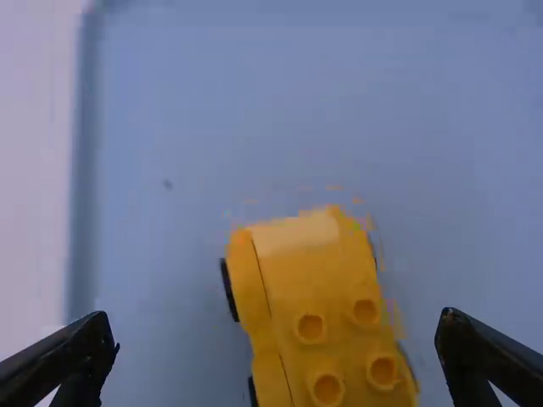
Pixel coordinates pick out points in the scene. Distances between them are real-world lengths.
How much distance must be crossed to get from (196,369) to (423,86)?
0.672 ft

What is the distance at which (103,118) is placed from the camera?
0.183 metres

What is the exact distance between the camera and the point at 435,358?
0.532 ft

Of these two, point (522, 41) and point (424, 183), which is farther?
point (522, 41)

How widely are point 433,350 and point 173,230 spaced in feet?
0.471

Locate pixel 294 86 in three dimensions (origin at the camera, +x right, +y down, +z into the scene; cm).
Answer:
(1.3, -7.2, 19.8)

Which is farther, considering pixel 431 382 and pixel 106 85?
pixel 106 85

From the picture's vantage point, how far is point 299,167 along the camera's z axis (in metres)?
0.184

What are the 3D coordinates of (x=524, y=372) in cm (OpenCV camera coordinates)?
(4.8, 3.1, 6.2)

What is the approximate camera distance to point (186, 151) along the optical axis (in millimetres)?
183

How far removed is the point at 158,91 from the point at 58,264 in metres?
0.107

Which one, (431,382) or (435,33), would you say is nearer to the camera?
(431,382)

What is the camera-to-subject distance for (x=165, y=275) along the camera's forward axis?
0.540ft

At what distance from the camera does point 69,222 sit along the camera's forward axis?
0.168 meters

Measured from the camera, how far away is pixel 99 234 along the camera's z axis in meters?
0.167

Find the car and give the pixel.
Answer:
(293, 271)

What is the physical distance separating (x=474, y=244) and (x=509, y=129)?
0.079 meters

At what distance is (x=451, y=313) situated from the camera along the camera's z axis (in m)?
0.087
